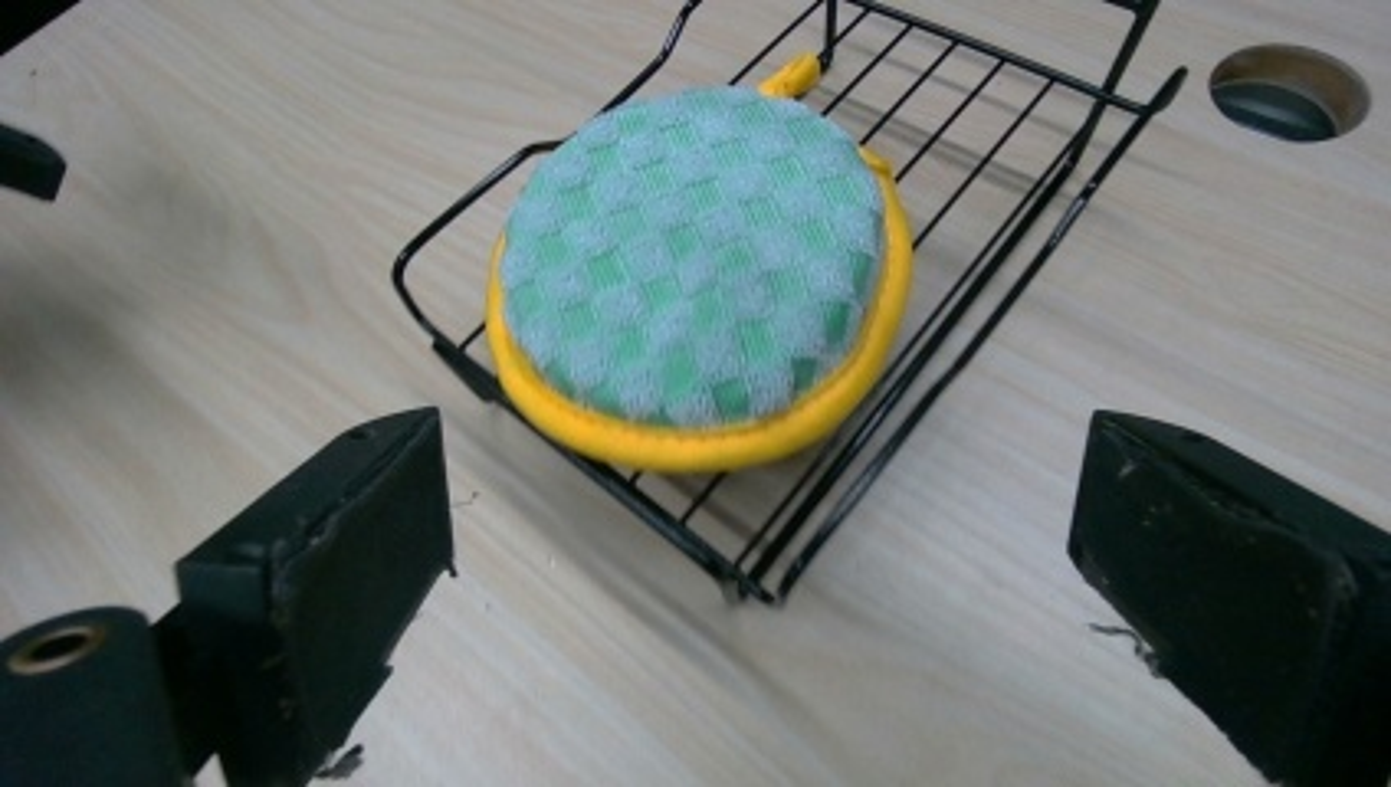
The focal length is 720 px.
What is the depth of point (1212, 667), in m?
0.071
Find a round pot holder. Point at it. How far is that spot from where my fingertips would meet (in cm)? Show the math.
Where the fingertips would meet: at (750, 434), depth ~ 11.2 cm
Round pot holder: at (703, 254), depth ~ 17.8 cm
Ahead = object depth - fingertip depth = 17.8 - 11.2 = 6.6 cm
Right of the fingertips ~ -0.6 cm
Down from the fingertips ~ -4.1 cm
Distance = sqrt(ahead**2 + right**2 + down**2) = sqrt(6.6**2 + (-0.6)**2 + (-4.1)**2) = 7.8 cm
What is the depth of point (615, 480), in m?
0.187
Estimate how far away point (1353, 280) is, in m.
0.221
